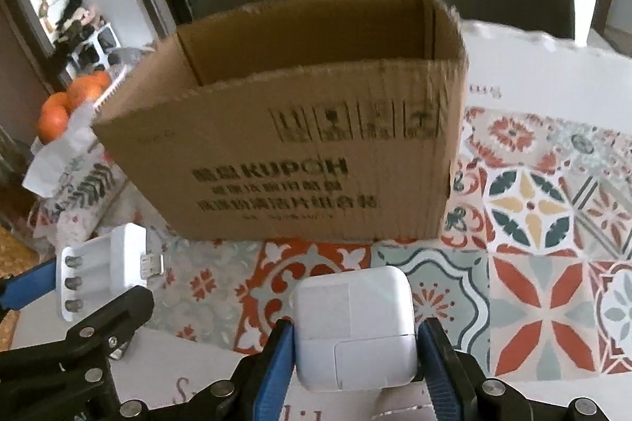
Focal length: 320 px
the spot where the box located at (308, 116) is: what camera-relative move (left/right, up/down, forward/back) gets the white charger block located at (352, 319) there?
22 mm left; 87 mm up; 41 mm forward
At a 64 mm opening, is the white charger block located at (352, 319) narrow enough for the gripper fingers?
yep
